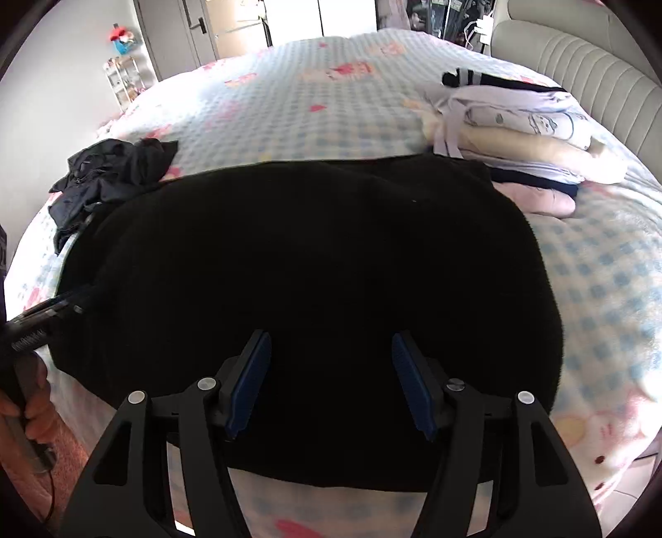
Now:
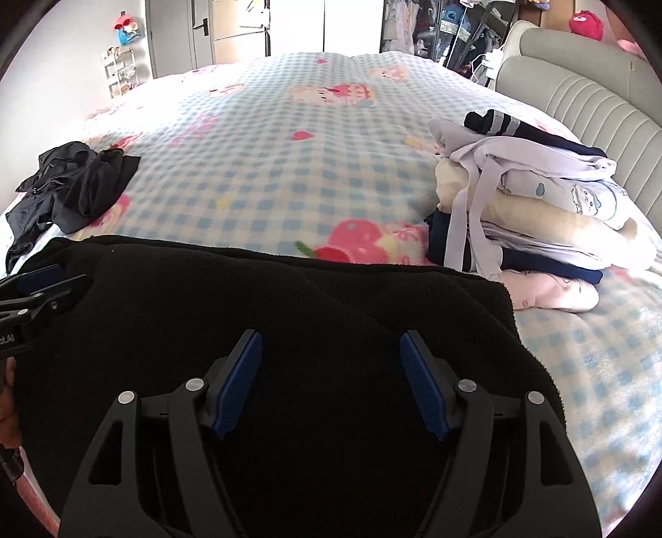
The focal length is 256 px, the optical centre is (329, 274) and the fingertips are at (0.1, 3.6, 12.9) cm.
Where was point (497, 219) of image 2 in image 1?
[471, 145]
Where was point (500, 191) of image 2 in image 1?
[468, 124]
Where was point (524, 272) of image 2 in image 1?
[502, 183]
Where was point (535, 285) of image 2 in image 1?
[512, 192]
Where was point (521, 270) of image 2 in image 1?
[501, 184]
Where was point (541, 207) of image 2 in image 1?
[505, 132]
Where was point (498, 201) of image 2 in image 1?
[469, 132]
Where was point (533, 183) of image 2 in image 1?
[493, 115]
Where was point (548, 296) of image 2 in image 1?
[524, 200]
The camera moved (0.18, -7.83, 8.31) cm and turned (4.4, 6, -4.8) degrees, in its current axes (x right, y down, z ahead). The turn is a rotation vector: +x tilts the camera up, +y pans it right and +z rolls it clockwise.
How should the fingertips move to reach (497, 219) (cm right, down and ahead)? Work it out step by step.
In image 1: (471, 145)
Lens distortion: too large to triangulate
Estimated depth ≈ 18.8 cm
Right of the camera ≈ 14.9 cm
Down from the camera ≈ -4.9 cm
Offset = (right, down, depth) − fingertips = (14.9, -4.9, 18.8) − (0.1, 3.6, 12.9) = (14.8, -8.5, 5.9) cm
Between the fingers? no
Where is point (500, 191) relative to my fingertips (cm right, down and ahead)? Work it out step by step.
In image 1: (468, 124)
Lens distortion: too large to triangulate
Estimated depth ≈ 18.3 cm
Right of the camera ≈ 15.3 cm
Down from the camera ≈ -7.5 cm
Offset = (right, down, depth) − fingertips = (15.3, -7.5, 18.3) − (0.1, 3.6, 12.9) = (15.2, -11.1, 5.4) cm
Between the fingers? no
